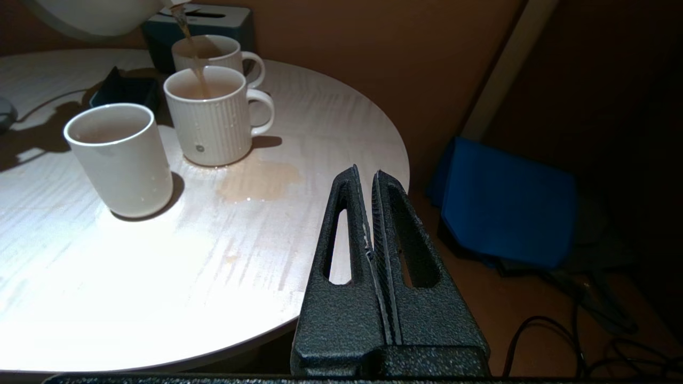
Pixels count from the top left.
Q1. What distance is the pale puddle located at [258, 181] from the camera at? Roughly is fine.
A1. Approx. 42cm.

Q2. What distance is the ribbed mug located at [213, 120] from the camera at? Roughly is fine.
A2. Approx. 39cm.

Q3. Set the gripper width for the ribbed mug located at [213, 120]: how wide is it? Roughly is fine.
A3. Approx. 12cm.

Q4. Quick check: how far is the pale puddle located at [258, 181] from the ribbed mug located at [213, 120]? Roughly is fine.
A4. Approx. 9cm.

